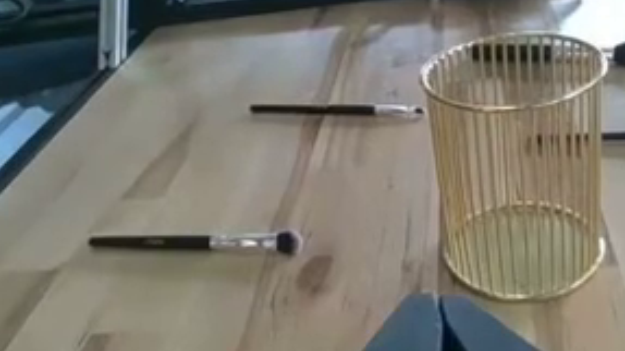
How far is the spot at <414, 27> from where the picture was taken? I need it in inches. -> approx. 25.7 inches
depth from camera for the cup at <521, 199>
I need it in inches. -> approx. 12.0 inches
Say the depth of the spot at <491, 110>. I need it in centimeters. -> approx. 27.1 centimeters
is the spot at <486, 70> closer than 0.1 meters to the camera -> nope
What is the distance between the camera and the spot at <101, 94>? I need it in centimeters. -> approx. 65.1 centimeters
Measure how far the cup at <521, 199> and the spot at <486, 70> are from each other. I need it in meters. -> approx. 0.065 meters
